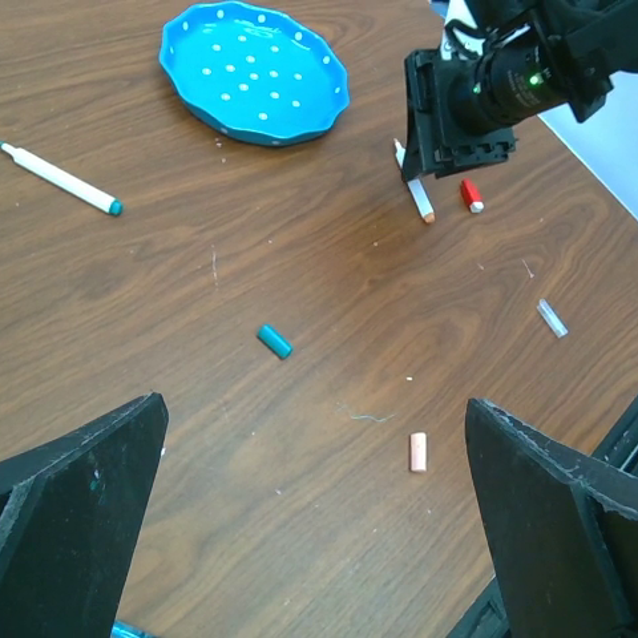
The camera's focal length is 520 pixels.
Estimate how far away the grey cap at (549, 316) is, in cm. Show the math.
Physical size ≈ 4.5 cm
Opposite edges: (538, 300), (564, 336)
Size in the image = √((564 - 538)² + (336 - 300)²) = 44 px
Depth = focal length × physical size / size in the image = 520 × 4.5 / 44 = 53.2 cm
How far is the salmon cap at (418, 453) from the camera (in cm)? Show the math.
Physical size ≈ 3.2 cm
Opposite edges: (418, 432), (418, 472)
Size in the image = 472 - 432 = 40 px
Depth = focal length × physical size / size in the image = 520 × 3.2 / 40 = 41.6 cm
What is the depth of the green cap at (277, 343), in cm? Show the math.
Physical size ≈ 3.3 cm
Opposite edges: (260, 326), (289, 356)
Size in the image = √((289 - 260)² + (356 - 326)²) = 42 px
Depth = focal length × physical size / size in the image = 520 × 3.3 / 42 = 40.9 cm
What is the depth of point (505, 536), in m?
0.116
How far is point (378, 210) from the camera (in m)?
0.530
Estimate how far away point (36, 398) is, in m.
0.350
